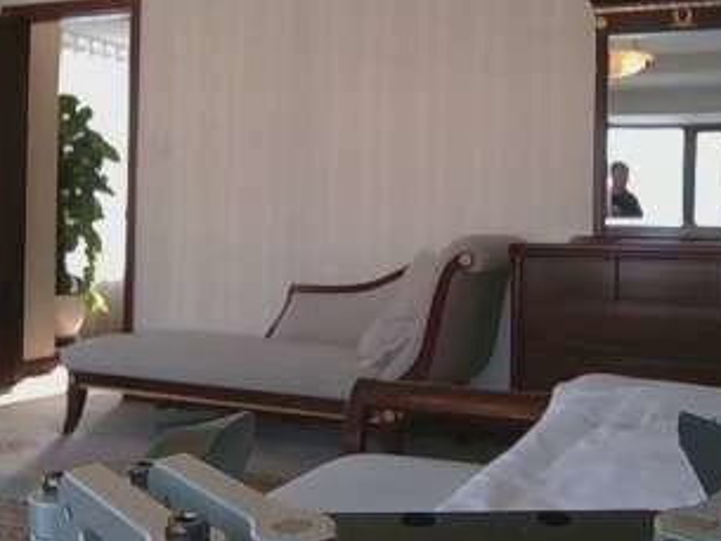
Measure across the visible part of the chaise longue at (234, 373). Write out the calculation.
Real size ≈ 192.5 cm
Edge pixels: (64, 420), (502, 301)
Size in the image = sqrt((502 - 64)^2 + (420 - 301)^2) = 454 px
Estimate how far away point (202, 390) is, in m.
3.681
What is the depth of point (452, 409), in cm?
201.4
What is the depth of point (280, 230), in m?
4.383
